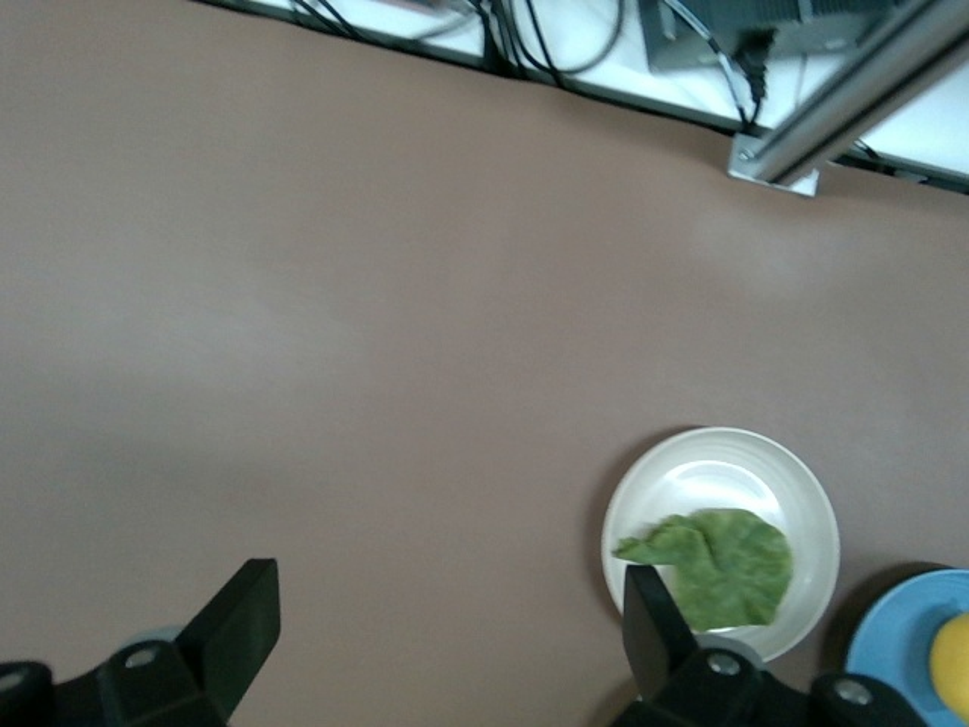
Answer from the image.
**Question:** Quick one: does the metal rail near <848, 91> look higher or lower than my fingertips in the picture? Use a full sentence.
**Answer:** The metal rail near <848, 91> is higher in the picture.

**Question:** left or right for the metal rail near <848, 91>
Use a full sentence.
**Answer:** Horizontally, the metal rail near <848, 91> is offset from the gripper to the right.

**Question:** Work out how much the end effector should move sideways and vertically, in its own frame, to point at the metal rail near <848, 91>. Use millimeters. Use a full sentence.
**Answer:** To center the metal rail near <848, 91> on the tool axis, the gripper moves 242 mm to the right and 222 mm up.

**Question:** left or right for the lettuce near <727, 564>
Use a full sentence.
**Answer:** Horizontally, the lettuce near <727, 564> is offset from the gripper to the right.

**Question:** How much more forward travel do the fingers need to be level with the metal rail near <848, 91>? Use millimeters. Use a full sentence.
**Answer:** Along the tool axis, the metal rail near <848, 91> sits beyond the tool tip by 232 mm.

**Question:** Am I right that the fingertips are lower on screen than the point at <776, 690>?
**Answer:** No.

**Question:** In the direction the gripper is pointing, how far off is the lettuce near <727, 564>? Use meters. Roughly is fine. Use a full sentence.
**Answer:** The approach-axis offset between the TCP and the lettuce near <727, 564> is 0.31 m.

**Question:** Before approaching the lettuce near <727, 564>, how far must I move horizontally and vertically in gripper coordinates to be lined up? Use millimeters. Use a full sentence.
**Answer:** To center the lettuce near <727, 564> on the tool axis, the gripper moves 209 mm to the right and 128 mm down.

